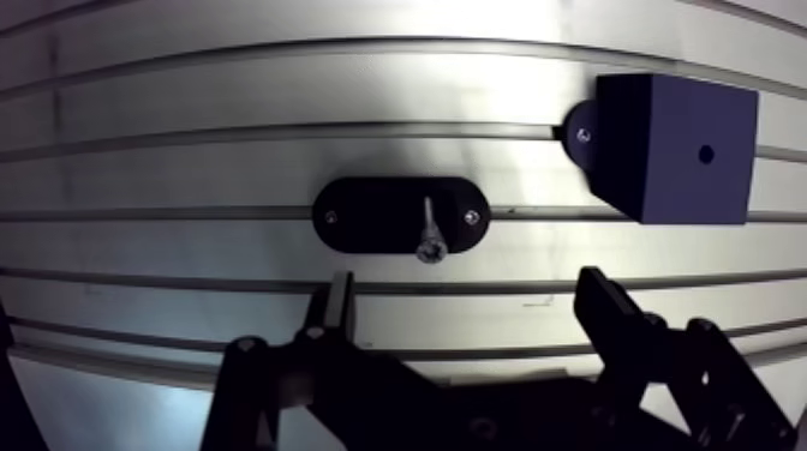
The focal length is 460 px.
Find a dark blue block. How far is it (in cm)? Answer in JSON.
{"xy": [673, 131], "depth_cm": 18.8}
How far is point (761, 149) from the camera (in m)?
0.257
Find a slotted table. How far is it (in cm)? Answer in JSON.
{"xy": [180, 107], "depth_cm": 26.2}
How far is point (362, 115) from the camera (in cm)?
26.0
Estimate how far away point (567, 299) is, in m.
0.290
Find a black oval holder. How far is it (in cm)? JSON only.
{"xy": [359, 216], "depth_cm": 25.7}
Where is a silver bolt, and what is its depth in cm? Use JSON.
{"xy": [429, 232], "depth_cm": 23.3}
